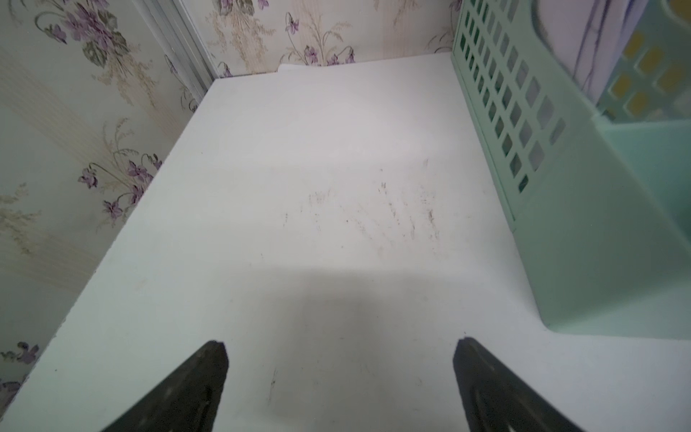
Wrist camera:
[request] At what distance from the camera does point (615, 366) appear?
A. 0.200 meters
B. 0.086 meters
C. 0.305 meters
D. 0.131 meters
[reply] D. 0.131 meters
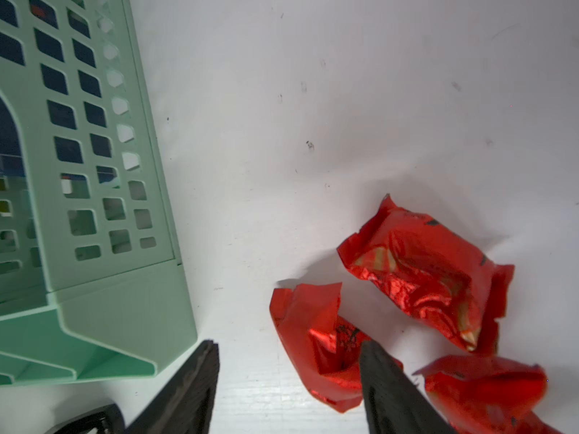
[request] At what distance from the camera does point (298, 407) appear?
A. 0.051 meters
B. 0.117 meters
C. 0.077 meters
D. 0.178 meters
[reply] D. 0.178 meters
